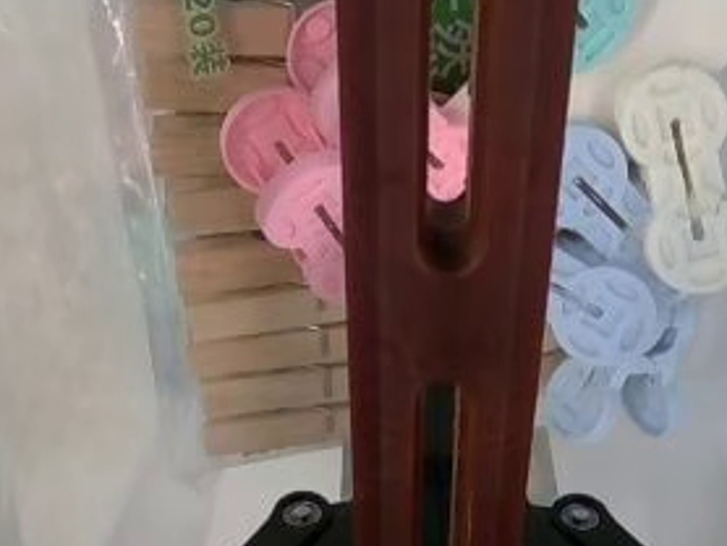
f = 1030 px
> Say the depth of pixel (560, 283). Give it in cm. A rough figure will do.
approximately 23 centimetres
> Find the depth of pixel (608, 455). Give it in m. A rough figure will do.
approximately 0.31 metres
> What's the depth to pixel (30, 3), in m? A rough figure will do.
approximately 0.24 metres
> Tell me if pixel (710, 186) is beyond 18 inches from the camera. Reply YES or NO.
NO
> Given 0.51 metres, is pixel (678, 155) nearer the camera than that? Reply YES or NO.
YES
